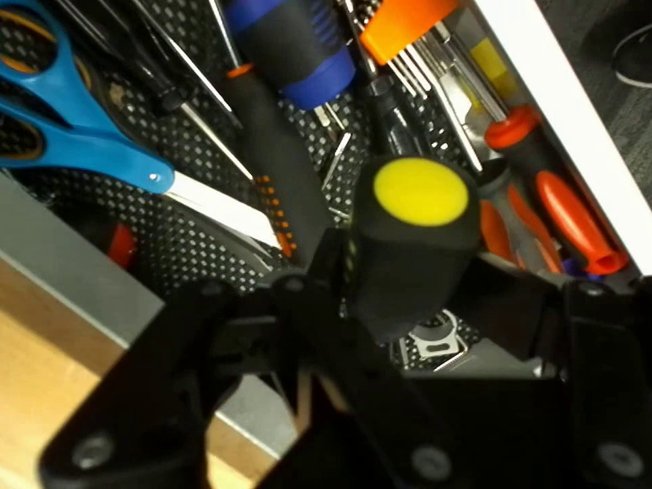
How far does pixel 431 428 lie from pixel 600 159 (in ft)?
0.858

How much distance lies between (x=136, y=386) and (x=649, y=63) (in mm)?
1064

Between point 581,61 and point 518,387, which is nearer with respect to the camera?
point 518,387

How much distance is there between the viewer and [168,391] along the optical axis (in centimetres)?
8.4

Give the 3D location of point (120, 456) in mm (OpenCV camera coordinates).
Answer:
(-30, 31, 72)

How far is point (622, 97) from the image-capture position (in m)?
0.991

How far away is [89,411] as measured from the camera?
0.080 metres

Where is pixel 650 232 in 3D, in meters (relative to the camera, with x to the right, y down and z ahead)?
(0.196, -0.007, 0.311)

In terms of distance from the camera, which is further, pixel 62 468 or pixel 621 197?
pixel 621 197

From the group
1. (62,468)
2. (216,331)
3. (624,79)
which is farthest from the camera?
(624,79)

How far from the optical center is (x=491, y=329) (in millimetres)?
142

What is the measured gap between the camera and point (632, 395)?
0.265ft

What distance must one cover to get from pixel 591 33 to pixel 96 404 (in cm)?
107.6

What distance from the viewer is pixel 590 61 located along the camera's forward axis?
0.954 meters

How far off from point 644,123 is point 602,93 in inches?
4.66

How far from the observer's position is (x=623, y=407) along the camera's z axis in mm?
78

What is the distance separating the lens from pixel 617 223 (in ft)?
1.006
